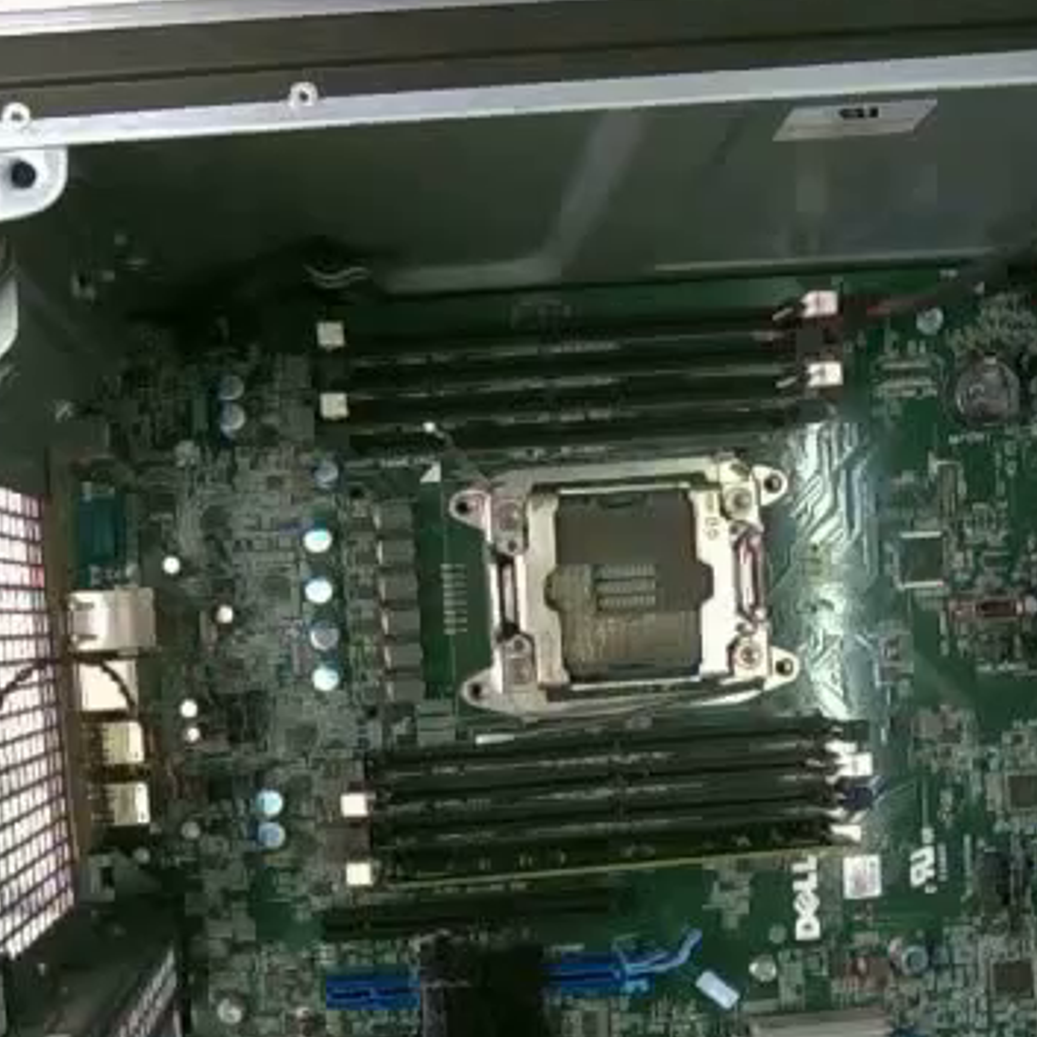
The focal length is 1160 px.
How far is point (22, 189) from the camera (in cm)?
19.9
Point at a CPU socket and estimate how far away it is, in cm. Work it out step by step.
Location: (627, 568)
Edge pixels: (491, 595), (761, 577)
Size in the image = √((761 − 491)² + (595 − 577)²) = 271 px
Actual size ≈ 8.1 cm
Distance from the camera = focal length × actual size ÷ size in the image = 1160 × 8.1 ÷ 271 = 34.7 cm
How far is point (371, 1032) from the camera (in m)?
0.35
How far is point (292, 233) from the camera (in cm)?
28.9
